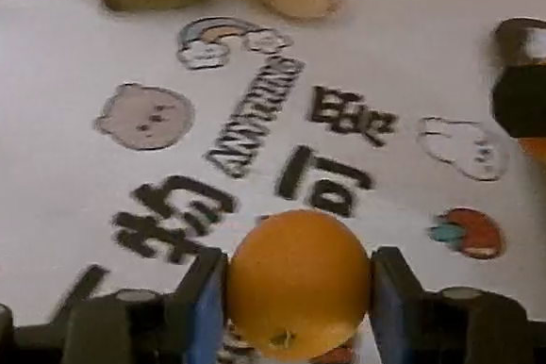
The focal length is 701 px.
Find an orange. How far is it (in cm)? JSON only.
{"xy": [298, 280], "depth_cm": 13.5}
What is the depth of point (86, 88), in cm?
26.1
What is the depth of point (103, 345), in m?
0.09
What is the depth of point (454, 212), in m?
0.26
